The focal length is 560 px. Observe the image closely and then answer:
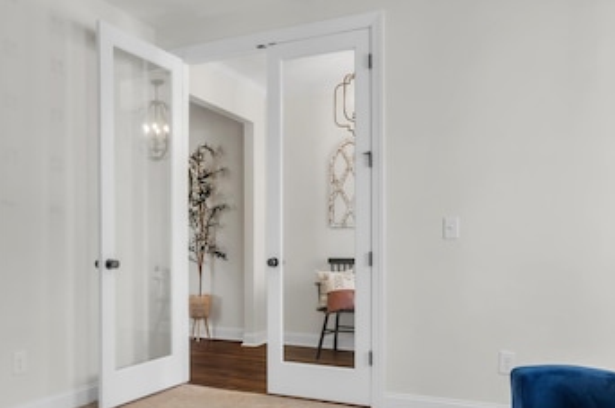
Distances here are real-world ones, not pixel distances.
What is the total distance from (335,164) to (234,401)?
1668 mm

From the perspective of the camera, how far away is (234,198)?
5.95m

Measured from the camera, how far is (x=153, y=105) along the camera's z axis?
3851 mm

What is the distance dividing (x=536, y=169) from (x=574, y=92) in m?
0.43

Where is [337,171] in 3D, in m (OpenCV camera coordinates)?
(0.20, -0.20, 3.69)

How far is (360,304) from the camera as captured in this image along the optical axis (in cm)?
338

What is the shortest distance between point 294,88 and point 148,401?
7.38ft

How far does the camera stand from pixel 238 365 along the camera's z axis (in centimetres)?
454

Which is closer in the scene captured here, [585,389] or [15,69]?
[585,389]

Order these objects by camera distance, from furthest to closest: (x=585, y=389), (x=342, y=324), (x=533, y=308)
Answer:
(x=342, y=324) → (x=533, y=308) → (x=585, y=389)

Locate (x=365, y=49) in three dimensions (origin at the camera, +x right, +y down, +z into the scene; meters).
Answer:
(0.36, -0.93, 3.50)

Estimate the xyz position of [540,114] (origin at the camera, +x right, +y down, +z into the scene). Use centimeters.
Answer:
(125, -47, 304)

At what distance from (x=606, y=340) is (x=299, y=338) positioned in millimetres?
1838

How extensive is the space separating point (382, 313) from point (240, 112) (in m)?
2.73

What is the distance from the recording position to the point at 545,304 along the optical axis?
2.93 meters

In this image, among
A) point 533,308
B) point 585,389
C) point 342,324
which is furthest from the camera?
point 342,324

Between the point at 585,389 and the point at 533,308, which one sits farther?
the point at 533,308

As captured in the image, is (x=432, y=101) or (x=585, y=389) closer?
(x=585, y=389)

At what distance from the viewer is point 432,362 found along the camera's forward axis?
10.4ft

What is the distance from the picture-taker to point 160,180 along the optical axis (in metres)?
3.87

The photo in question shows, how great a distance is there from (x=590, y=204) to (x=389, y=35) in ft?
4.94

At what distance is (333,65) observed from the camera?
3655mm

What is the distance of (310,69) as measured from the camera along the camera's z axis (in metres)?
3.74
